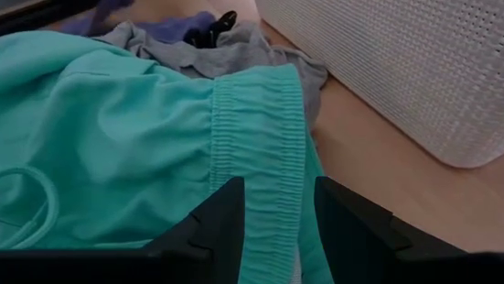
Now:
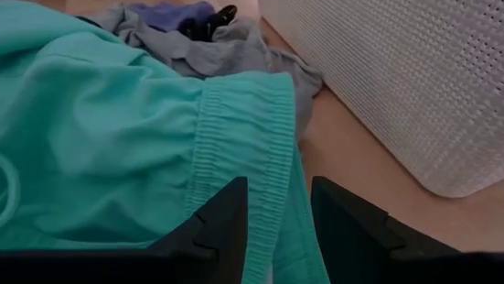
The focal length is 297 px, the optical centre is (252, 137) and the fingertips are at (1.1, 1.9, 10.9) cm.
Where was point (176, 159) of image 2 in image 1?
[196, 154]
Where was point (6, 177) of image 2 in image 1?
[44, 189]
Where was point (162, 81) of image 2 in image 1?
[175, 84]
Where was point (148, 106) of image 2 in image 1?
[165, 108]
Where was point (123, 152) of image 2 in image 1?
[147, 153]
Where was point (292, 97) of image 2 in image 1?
[299, 86]
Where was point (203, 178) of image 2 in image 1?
[223, 169]
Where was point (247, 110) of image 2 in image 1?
[257, 101]
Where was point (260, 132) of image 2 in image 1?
[272, 120]
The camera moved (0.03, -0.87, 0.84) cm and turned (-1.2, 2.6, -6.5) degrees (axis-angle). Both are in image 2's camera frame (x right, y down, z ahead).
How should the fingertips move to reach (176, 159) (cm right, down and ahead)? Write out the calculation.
Same point in image 1: (196, 154)
Lens distortion: small
With the camera's turn undone = (196, 154) rotated by (1.2, -2.6, 6.5) degrees = (181, 141)
Disparity in y = 141 - 159 = -18 px
Pixels from centre = 141 - 137 = 4 px
Depth = (focal length × move down - pixels from centre × move ahead) / disparity = (297 × (-0.87) - 4 × 0.84) / (-18) = (-258.39 - 3.36) / (-18) = -261.75 / (-18) = 14.5 cm
Right of the camera = (x - centre x) × depth / focal length = (176 - 252) × 14.5 / 297 = -3.7 cm
Down from the camera = (y - centre y) × depth / focal length = (159 - 137) × 14.5 / 297 = 1.1 cm
From the fingertips = (right, down, depth) - fingertips = (-3.7, 1.1, 14.5) - (1.1, 1.9, 10.9) = (-4.8, -0.8, 3.6) cm
If I closed now, would that point be between the fingertips? no
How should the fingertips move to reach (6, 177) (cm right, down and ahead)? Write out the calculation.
Same point in image 1: (44, 189)
Lens distortion: small
With the camera's turn undone = (44, 189) rotated by (1.2, -2.6, 6.5) degrees = (19, 159)
Disparity in y = 159 - 177 = -18 px
Pixels from centre = 159 - 137 = 22 px
Depth = (focal length × move down - pixels from centre × move ahead) / disparity = (297 × (-0.87) - 22 × 0.84) / (-18) = (-258.39 - 18.48) / (-18) = -276.87 / (-18) = 15.4 cm
Right of the camera = (x - centre x) × depth / focal length = (6 - 252) × 15.4 / 297 = -12.8 cm
Down from the camera = (y - centre y) × depth / focal length = (177 - 137) × 15.4 / 297 = 2.1 cm
From the fingertips = (right, down, depth) - fingertips = (-12.8, 2.1, 15.4) - (1.1, 1.9, 10.9) = (-13.9, 0.2, 4.5) cm
If I closed now, would that point be between the fingertips? no
